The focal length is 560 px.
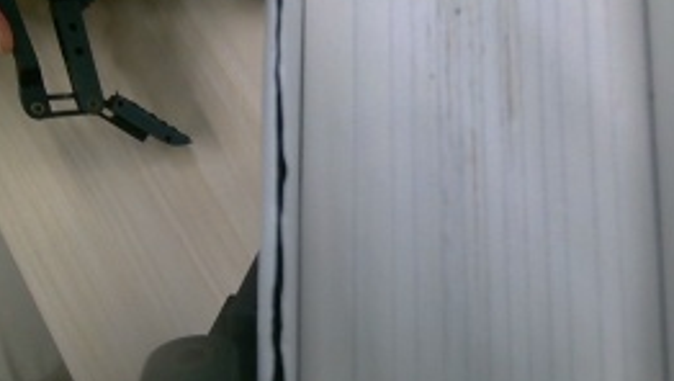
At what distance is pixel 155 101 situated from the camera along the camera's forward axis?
1.024ft

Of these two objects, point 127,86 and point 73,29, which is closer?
point 73,29

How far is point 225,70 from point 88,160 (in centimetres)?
8.7

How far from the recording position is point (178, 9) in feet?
1.057

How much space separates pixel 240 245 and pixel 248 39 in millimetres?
112

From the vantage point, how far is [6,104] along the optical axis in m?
0.323

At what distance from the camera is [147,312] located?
0.288 meters

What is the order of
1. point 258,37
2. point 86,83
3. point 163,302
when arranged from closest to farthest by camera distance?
point 86,83, point 163,302, point 258,37

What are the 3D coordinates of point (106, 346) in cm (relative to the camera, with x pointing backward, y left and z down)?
(-28.6, 11.6, 7.9)

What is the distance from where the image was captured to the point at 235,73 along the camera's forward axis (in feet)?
1.017

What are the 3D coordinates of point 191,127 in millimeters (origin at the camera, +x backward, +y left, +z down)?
(-306, 76, -33)

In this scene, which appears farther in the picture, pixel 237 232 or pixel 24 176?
pixel 24 176

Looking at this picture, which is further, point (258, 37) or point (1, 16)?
point (258, 37)

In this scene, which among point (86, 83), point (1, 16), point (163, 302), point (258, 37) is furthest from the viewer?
point (258, 37)

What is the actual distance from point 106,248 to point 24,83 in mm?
90

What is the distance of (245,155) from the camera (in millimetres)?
299

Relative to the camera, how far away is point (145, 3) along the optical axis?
0.326 meters

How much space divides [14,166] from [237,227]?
5.11 inches

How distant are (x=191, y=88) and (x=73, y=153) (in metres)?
0.072

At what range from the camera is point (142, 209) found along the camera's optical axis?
0.984ft

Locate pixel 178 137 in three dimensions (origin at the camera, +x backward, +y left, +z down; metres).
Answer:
(-0.284, 0.077, -0.026)

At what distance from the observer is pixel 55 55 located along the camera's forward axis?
0.327 meters

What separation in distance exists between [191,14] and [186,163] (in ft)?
0.278
